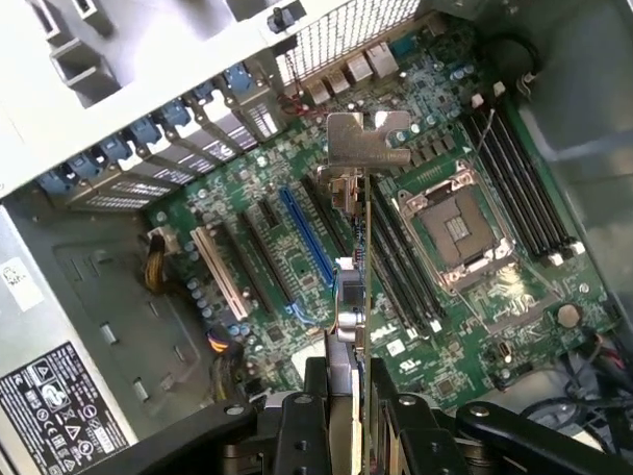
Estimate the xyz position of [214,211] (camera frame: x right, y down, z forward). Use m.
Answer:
(-0.088, -0.022, 0.354)

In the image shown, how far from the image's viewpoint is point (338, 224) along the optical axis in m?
0.35

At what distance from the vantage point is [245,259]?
34.9 centimetres

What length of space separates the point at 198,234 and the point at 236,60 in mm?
177

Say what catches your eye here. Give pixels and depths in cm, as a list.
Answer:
- motherboard (452, 339): 35.5 cm
- gpu (350, 302): 14.1 cm

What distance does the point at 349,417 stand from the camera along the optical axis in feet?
0.40

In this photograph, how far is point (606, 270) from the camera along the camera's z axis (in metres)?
0.34

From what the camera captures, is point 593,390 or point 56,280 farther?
point 593,390

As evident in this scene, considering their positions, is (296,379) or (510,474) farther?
(296,379)

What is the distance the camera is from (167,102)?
201 millimetres

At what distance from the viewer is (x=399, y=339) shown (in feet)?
1.17

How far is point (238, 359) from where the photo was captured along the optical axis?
0.967 ft

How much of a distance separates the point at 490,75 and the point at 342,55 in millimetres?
132

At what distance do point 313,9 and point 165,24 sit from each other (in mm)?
226

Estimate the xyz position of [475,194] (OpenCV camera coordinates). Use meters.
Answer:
(0.135, -0.037, 0.349)

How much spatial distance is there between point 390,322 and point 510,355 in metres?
0.10

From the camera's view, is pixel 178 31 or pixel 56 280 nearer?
pixel 56 280

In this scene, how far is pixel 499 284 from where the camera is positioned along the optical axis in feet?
1.15
